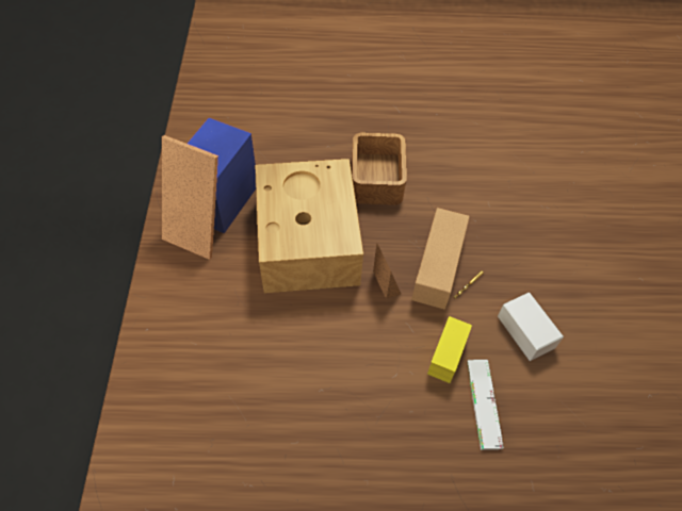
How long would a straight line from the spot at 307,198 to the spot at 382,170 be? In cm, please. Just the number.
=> 15.7
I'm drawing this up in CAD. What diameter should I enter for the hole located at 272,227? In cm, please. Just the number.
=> 1.7
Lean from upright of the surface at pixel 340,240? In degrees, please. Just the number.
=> 90
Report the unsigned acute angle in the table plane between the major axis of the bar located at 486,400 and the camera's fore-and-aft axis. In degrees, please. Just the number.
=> 4
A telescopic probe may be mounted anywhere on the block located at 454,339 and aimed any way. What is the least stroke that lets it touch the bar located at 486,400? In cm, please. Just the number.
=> 1.0
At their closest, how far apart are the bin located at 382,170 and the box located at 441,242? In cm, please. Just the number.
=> 5.8
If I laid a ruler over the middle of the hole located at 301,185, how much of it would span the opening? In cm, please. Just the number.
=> 4.8
